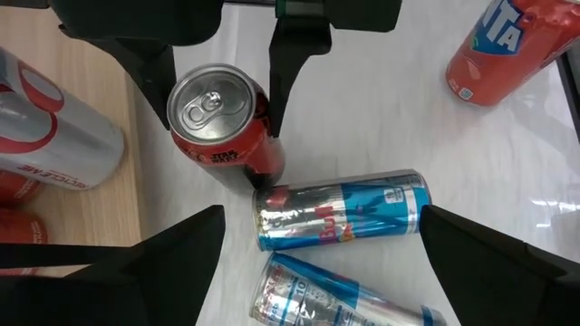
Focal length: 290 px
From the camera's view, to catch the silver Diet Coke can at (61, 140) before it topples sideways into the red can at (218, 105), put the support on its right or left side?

right

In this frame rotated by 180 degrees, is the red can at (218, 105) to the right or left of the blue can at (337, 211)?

right

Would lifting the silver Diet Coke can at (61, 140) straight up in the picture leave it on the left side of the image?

yes

